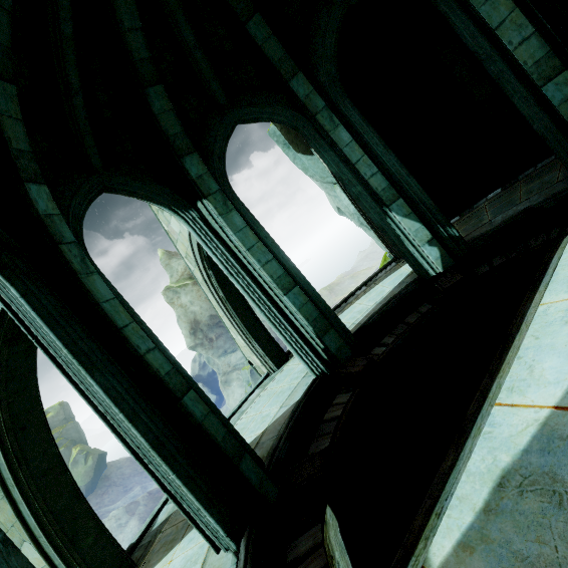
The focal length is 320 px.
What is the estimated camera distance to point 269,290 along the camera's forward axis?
693cm

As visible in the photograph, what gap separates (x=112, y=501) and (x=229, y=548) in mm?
64825

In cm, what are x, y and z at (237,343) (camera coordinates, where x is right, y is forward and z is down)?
(-162, 1120, 205)

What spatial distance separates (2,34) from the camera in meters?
3.96

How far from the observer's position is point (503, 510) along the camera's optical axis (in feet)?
7.92

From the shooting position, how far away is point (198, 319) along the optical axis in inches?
1991

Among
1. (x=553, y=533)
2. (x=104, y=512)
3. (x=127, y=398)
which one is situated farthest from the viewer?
(x=104, y=512)

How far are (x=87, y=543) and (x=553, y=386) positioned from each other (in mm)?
6903

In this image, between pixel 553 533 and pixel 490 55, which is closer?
pixel 553 533

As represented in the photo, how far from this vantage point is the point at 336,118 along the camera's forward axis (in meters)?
6.99

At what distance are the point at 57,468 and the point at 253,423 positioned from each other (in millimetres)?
3750

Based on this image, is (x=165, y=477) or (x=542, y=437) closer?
(x=542, y=437)

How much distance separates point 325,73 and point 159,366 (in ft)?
22.4

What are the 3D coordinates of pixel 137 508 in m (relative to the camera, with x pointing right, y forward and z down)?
(-19.25, 43.46, 29.49)

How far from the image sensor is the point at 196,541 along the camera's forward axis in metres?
5.06

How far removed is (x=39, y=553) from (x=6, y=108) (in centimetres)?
641

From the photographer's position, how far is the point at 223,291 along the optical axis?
30.8ft

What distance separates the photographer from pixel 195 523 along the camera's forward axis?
4353 mm

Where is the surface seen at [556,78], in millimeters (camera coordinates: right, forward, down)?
(4422, 5070, -3335)

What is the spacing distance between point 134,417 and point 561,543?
4.10 m

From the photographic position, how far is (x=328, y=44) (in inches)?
265

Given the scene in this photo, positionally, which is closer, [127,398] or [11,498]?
[127,398]

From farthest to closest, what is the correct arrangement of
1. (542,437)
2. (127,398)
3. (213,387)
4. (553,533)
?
1. (213,387)
2. (127,398)
3. (542,437)
4. (553,533)
